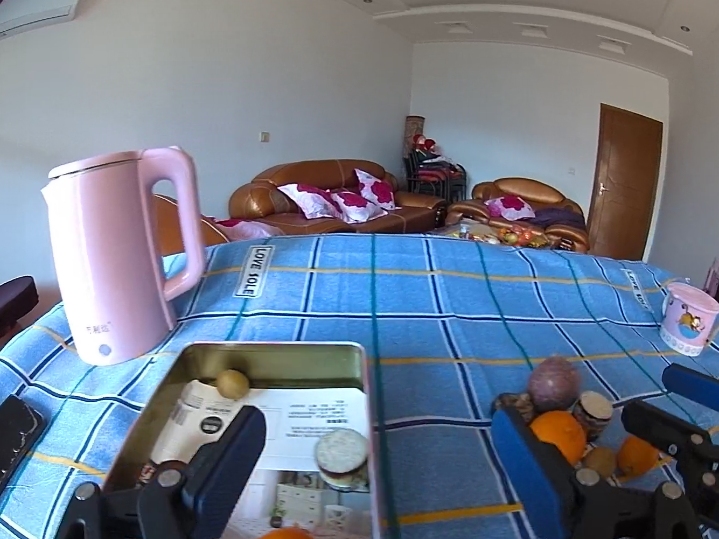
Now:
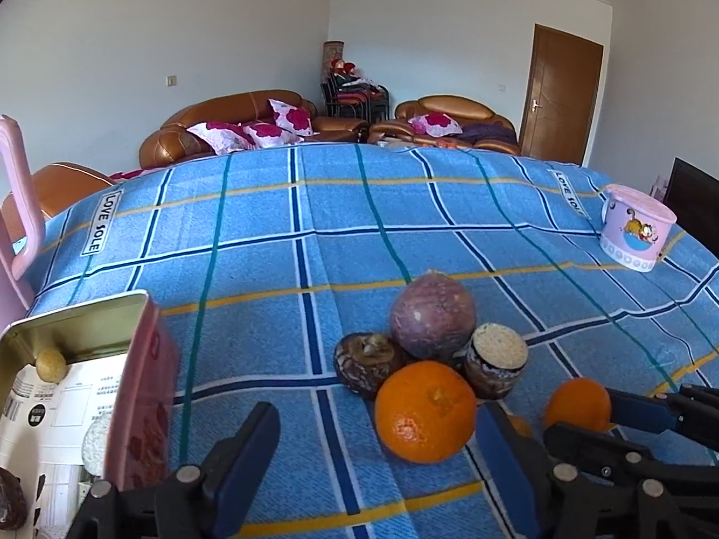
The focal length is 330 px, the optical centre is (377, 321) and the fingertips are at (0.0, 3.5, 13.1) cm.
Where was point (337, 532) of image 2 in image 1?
[503, 515]
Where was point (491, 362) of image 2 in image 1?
[592, 414]
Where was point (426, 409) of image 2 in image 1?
[562, 436]
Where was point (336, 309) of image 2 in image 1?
[484, 376]
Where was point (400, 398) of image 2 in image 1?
[547, 429]
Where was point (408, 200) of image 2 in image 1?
[519, 295]
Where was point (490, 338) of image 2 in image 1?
[591, 399]
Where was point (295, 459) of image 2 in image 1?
[472, 470]
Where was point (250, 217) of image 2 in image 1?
[400, 295]
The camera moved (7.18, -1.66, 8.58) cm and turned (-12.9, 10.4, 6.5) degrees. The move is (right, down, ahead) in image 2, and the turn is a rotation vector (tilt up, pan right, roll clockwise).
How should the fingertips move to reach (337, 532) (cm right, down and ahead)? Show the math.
In image 1: (503, 515)
Lens distortion: too large to triangulate
Estimated depth ≈ 11.5 cm
Right of the camera ≈ -1.6 cm
Down from the camera ≈ 8.7 cm
From the fingertips = (right, down, depth) − fingertips = (-1.6, 8.7, 11.5) − (0.0, 3.5, 13.1) = (-1.6, 5.2, -1.6) cm
Between the fingers? no
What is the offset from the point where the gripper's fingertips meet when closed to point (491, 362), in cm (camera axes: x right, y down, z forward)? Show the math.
In image 1: (592, 414)
Lens distortion: too large to triangulate
Estimated depth ≈ 15.6 cm
Right of the camera ≈ 5.7 cm
Down from the camera ≈ 2.0 cm
From the fingertips = (right, down, depth) − fingertips = (5.7, 2.0, 15.6) − (0.0, 3.5, 13.1) = (5.7, -1.5, 2.5) cm
Between the fingers? no
